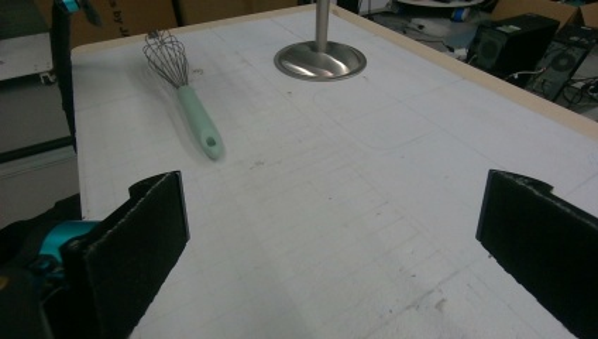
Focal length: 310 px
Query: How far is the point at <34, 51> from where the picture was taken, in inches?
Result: approximately 74.8 inches
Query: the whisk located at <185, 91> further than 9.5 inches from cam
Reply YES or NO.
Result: YES
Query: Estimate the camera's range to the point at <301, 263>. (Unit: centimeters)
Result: approximately 23.3 centimeters
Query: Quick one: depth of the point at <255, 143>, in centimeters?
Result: approximately 33.9 centimeters
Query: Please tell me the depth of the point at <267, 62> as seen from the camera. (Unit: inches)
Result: approximately 19.3 inches
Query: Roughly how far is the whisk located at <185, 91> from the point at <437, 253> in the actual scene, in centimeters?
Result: approximately 32.3 centimeters
